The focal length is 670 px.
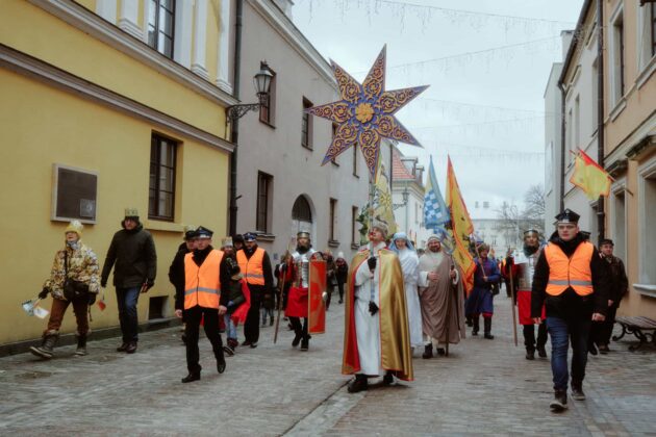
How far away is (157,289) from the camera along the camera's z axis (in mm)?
12617

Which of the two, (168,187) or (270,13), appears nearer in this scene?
(168,187)

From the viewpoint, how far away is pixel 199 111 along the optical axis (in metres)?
14.1

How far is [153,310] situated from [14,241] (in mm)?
4248

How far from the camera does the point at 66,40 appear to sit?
33.0 ft

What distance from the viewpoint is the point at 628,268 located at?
47.3 ft

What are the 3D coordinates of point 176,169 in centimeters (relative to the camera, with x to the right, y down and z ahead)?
(-304, -99, 1346)

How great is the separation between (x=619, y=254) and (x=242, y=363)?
10.2m

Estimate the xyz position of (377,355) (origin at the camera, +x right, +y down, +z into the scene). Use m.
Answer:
(0.53, 1.45, 7.11)

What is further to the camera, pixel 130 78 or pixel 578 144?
pixel 578 144

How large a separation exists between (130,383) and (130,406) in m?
1.13

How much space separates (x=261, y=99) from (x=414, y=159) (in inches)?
1663

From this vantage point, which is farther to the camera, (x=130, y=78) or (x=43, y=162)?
(x=130, y=78)

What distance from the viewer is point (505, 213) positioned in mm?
74750

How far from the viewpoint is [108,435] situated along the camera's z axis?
16.9 ft

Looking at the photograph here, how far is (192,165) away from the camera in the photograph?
13773 millimetres

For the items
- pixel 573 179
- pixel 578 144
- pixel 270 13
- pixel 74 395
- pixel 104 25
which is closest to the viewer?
pixel 74 395

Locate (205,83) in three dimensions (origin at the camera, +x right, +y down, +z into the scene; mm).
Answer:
(-2567, -2829, 14055)

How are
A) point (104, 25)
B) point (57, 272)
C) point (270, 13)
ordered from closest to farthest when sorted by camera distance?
point (57, 272), point (104, 25), point (270, 13)

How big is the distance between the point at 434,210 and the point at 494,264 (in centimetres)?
186

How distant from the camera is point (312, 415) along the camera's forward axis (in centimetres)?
592

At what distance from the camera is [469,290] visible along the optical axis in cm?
1344

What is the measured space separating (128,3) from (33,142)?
3.54m
